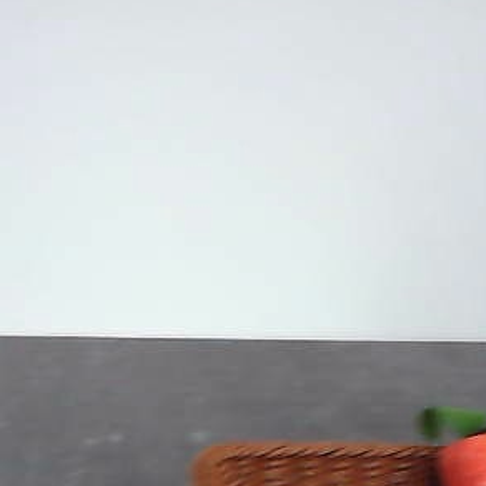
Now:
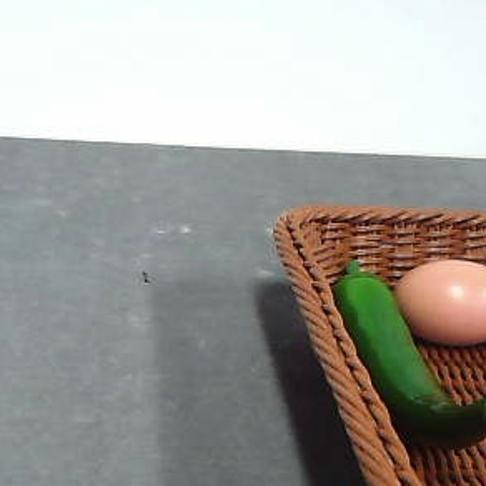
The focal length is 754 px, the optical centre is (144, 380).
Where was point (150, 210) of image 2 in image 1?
[84, 417]
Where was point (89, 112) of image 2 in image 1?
[26, 311]
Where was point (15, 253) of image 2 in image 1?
out of view
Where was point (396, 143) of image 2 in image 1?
[309, 331]
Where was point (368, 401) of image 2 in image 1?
out of view
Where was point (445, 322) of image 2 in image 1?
out of view
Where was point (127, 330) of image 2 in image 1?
out of view
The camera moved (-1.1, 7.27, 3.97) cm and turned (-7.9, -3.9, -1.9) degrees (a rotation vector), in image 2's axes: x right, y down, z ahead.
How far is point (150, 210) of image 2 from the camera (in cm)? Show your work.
Match in image 1: (84, 417)
Lens distortion: small
Without the rotation = (84, 417) rotated by (7.9, 3.9, 1.9) degrees = (136, 312)
Shift in y = 312 − 210 = 102 px
Pixels from centre = 312 − 380 = -68 px
Depth = (focal length × move down − pixels from centre × move ahead) ÷ shift = (754 × 7.27 − (-68) × 3.97) ÷ 102 = (5481.58 − (-269.96)) ÷ 102 = 5751.54 ÷ 102 = 56.4 cm
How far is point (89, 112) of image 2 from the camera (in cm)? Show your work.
Match in image 1: (26, 311)
Lens distortion: small
Without the rotation = (26, 311) rotated by (7.9, 3.9, 1.9) degrees = (80, 202)
Shift in y = 202 − 112 = 90 px
Pixels from centre = 202 − 380 = -178 px
Depth = (focal length × move down − pixels from centre × move ahead) ÷ shift = (754 × 7.27 − (-178) × 3.97) ÷ 90 = (5481.58 − (-706.66)) ÷ 90 = 6188.24 ÷ 90 = 68.8 cm
